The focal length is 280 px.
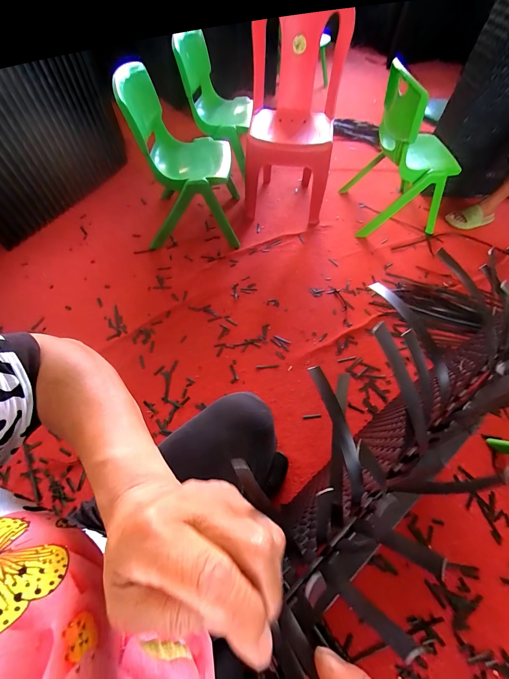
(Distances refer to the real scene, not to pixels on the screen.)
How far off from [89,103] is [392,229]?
4.957ft

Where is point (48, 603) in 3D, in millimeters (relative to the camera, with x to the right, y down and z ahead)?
(-121, 155, 167)

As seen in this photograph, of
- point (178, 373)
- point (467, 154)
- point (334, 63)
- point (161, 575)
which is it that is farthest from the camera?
point (467, 154)

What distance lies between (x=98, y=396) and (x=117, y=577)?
14.7 cm

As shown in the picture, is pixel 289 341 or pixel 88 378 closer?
pixel 88 378

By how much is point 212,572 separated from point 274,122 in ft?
4.41

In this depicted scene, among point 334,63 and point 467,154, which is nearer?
point 334,63

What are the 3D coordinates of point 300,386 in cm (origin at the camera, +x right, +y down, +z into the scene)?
(14.5, 15.0, 89.8)

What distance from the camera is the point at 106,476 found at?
19.4 centimetres

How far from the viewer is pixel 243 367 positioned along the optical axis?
0.93 m

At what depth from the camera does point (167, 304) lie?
105.8 centimetres

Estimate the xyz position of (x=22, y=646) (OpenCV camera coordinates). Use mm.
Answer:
(-122, 161, 149)

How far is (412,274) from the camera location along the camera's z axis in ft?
3.81

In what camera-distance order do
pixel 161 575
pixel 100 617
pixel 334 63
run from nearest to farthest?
pixel 161 575 < pixel 100 617 < pixel 334 63

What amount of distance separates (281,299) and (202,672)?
3.102 ft

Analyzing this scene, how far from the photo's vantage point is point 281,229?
128.9 centimetres

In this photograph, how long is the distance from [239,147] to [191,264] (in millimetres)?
653

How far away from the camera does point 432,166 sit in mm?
1081

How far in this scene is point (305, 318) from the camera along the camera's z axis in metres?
1.03

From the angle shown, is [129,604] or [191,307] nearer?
[129,604]

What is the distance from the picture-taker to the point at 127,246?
119.8 cm

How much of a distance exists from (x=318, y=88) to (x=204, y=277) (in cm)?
175.2

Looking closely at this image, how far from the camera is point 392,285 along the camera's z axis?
1125mm
